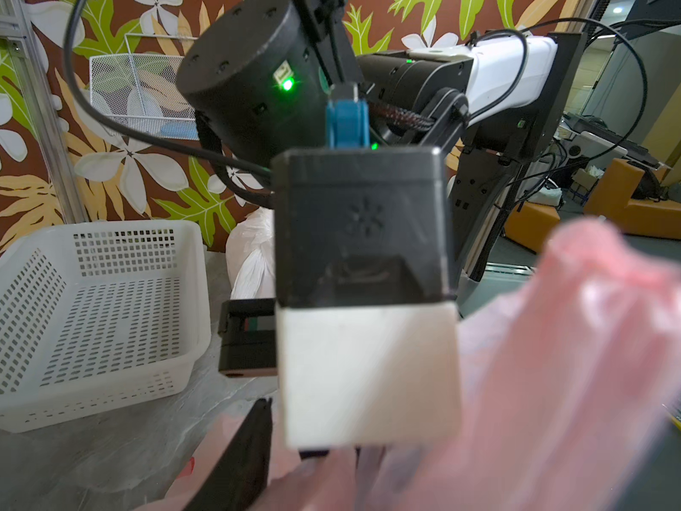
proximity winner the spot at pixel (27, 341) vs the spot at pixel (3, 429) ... spot at pixel (3, 429)
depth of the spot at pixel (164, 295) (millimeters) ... 529
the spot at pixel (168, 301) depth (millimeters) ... 520
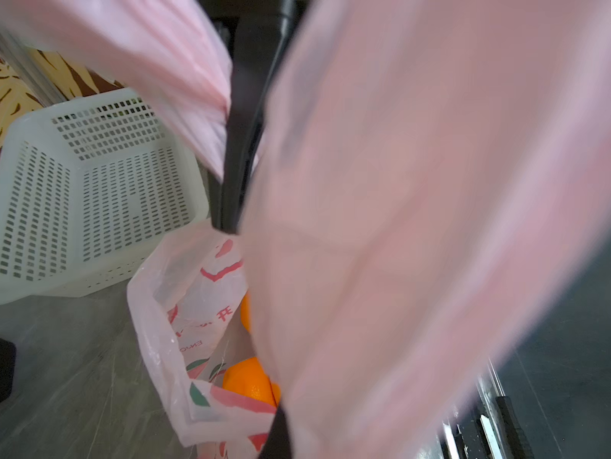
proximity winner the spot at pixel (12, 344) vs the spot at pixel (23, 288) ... spot at pixel (23, 288)
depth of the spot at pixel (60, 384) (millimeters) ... 328
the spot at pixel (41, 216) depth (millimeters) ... 392
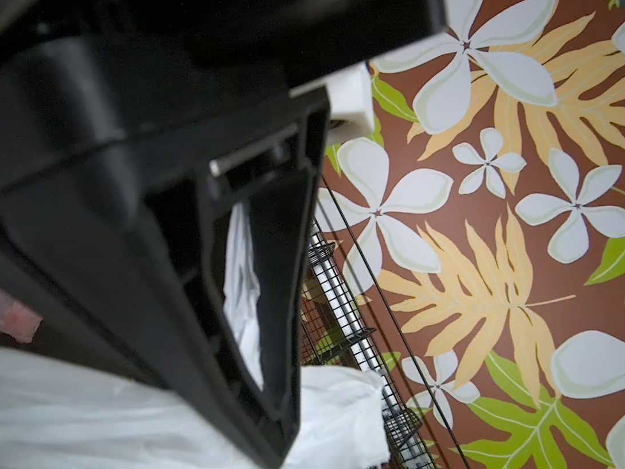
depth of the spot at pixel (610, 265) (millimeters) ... 584
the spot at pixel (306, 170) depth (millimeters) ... 83
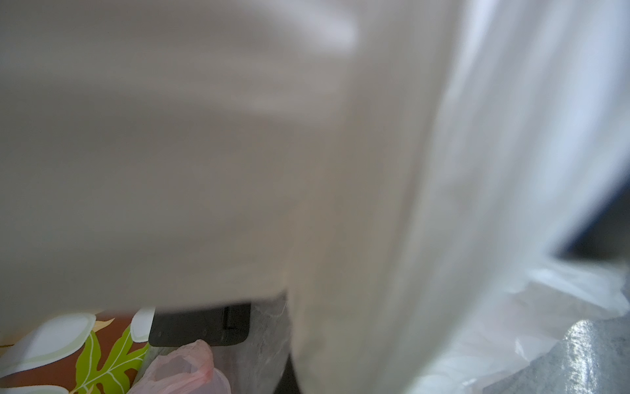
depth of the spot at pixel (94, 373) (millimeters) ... 428
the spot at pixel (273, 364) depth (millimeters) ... 351
